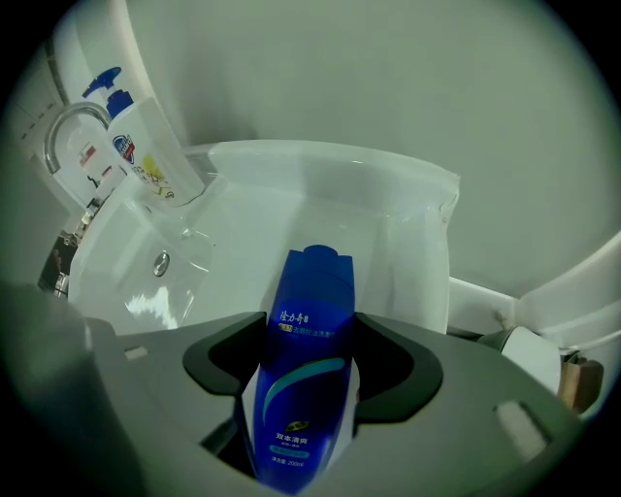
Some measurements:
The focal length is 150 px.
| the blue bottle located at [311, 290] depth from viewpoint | 7.9cm |
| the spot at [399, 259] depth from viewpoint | 11.5cm |
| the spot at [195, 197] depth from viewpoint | 16.2cm |
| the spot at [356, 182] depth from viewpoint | 12.4cm |
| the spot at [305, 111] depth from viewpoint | 19.6cm |
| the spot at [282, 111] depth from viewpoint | 20.7cm |
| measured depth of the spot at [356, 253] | 12.5cm |
